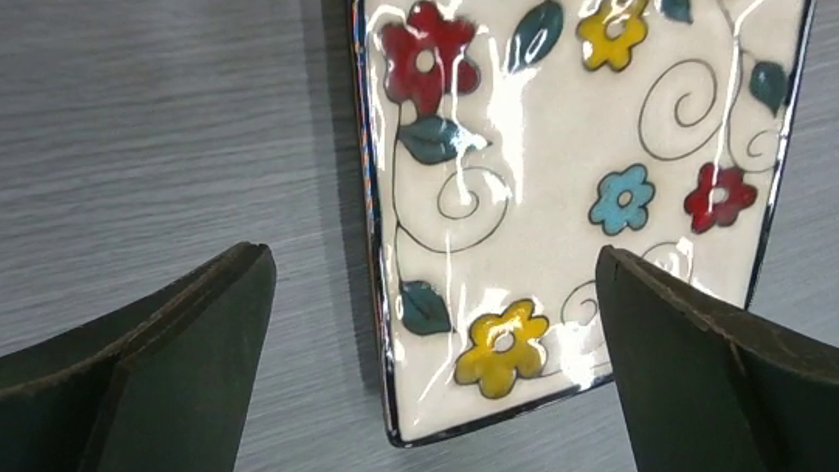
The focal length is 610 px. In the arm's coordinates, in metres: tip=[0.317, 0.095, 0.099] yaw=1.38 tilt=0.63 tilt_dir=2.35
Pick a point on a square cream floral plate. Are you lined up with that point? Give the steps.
Square cream floral plate: pixel (574, 92)
Spot straight below the gripper: (345, 150)
Offset right in the image ≈ 0.092 m
Offset up in the image ≈ 0.017 m
Image right, in the arm's axes = (cos(yaw), sin(yaw)) = (cos(1.38), sin(1.38)) = (0.190, 0.982)
Image up, in the arm's axes = (-sin(yaw), cos(yaw)) = (-0.982, 0.190)
Move = offset right * image right + offset up * image up = 0.092 * (0.190, 0.982) + 0.017 * (-0.982, 0.190) = (0.001, 0.094) m
Target = tip + move = (0.317, 0.095) + (0.001, 0.094) = (0.318, 0.189) m
Distance to move = sqrt(0.001^2 + 0.094^2) = 0.094 m
Lined up (within 0.02 m)? 0.094 >= 0.02, so no
